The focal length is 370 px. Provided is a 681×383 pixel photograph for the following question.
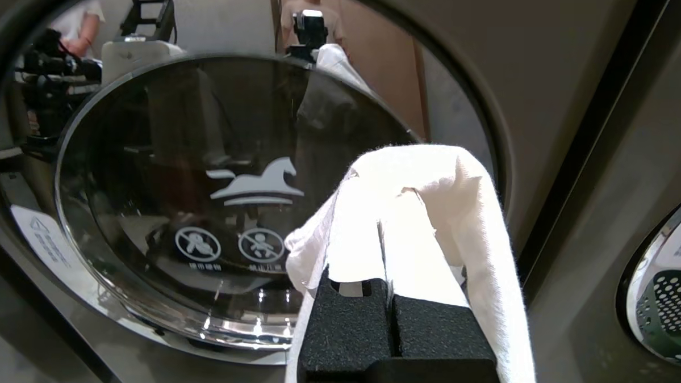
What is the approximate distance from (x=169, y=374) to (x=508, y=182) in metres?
0.612

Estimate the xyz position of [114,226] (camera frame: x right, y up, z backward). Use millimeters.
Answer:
(-254, -40, -420)

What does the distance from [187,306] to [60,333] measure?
30.0cm

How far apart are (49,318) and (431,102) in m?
0.681

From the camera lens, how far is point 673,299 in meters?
0.464

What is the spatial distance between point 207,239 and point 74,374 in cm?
50.4

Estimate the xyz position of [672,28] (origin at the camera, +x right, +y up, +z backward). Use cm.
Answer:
(27.5, 13.5, -30.5)

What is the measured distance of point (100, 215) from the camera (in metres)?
0.407

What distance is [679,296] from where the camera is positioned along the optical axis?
1.504 feet

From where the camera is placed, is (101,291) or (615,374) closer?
(101,291)

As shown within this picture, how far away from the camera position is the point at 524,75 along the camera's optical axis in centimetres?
32.0

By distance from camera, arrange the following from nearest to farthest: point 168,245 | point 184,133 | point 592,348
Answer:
point 184,133, point 168,245, point 592,348

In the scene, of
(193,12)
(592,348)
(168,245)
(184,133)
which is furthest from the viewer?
(592,348)

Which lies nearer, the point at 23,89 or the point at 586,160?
the point at 23,89

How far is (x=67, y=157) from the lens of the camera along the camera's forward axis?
0.358 m

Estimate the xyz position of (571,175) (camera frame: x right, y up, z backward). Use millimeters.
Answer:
(267, 18, -426)

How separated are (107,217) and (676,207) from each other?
2.003 feet

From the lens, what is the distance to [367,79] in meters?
0.321

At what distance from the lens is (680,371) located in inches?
22.81

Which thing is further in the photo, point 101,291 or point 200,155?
point 101,291

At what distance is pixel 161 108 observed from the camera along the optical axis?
0.335 meters

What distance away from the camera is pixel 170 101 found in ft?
1.087

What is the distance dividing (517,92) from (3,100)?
1.469 ft
